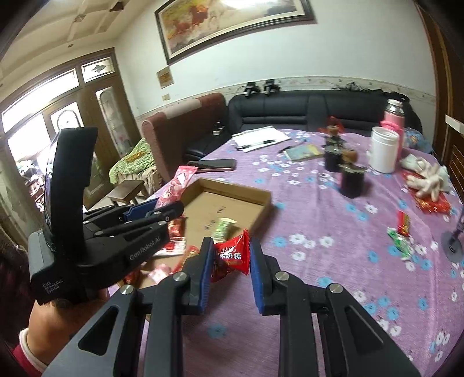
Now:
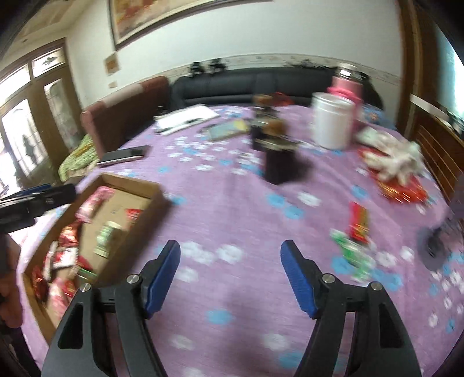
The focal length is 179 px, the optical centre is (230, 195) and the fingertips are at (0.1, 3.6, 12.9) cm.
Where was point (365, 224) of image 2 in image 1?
[407, 226]
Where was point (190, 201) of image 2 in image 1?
[289, 206]
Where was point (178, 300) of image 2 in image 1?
[295, 273]
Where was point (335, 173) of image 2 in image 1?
[387, 190]
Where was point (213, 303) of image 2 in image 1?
[320, 273]
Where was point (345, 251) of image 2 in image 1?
[395, 241]
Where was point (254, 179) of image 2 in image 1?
[334, 193]
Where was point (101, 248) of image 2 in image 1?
[220, 238]
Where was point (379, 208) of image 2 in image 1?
[416, 215]
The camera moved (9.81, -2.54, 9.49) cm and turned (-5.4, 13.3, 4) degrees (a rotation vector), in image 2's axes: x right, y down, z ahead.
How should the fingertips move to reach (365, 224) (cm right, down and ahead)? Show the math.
Same point in image 1: (407, 226)
Lens distortion: too large to triangulate
Estimated depth ≈ 17.2 cm
Right of the camera ≈ 16.6 cm
Down from the camera ≈ 3.7 cm
From the fingertips = (right, down, depth) - fingertips = (16.6, 3.7, 17.2) - (0.1, 3.6, 12.9) = (16.5, 0.1, 4.3) cm
Would the fingertips close on that exact spot? no
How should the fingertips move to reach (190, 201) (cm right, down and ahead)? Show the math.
Same point in image 1: (289, 206)
Lens distortion: too large to triangulate
Estimated depth ≈ 26.6 cm
Right of the camera ≈ -6.1 cm
Down from the camera ≈ 1.0 cm
From the fingertips = (right, down, depth) - fingertips = (-6.1, 1.0, 26.6) - (0.1, 3.6, 12.9) = (-6.2, -2.6, 13.7) cm
Would the fingertips close on that exact spot? no
